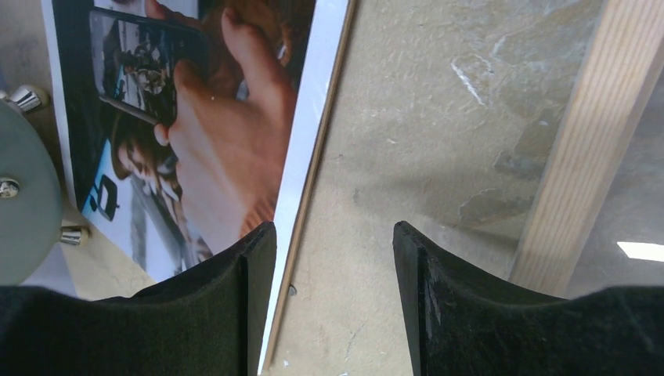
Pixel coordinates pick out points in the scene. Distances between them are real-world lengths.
[request] So how far is the spot at [254, 48] from the spot at [164, 123]? Round it. Say it as you would aloud.
[reply] Eleven centimetres.
[request] How much greater is the camera distance to the spot at [164, 123] than to the spot at [478, 304]? Round it. Say it as you would aloud.
[reply] Eighteen centimetres.
[request] In three-dimensional space, how far apart are the spot at [422, 48] and the spot at [478, 304]? Round it. Say it as you would aloud.
[reply] Eleven centimetres.
[request] The spot at [217, 287]: more than 4 centimetres from the lens or not?
[reply] Yes.
[request] What's the depth to the spot at [318, 249]? Round it. Say it as you would aloud.
[reply] Twenty centimetres.
[request] Answer this for the image: the spot at [377, 106] closer to the camera than the spot at [254, 48]?
[reply] Yes.
[request] Give an estimate of the distance between the spot at [377, 106] and the spot at [217, 287]. Round it. Say it as you would aloud.
[reply] Eleven centimetres.
[request] Less than 5.6 centimetres between the lens and the spot at [422, 48]?
[reply] No.
